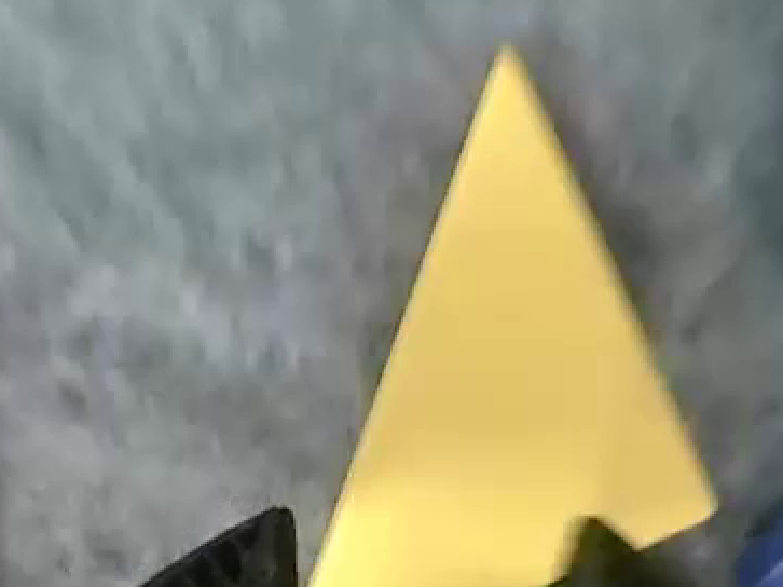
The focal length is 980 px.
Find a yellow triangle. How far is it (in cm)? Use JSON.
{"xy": [507, 393], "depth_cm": 13.3}
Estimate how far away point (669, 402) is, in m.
0.137
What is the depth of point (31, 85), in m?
0.126
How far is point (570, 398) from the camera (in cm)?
13.3
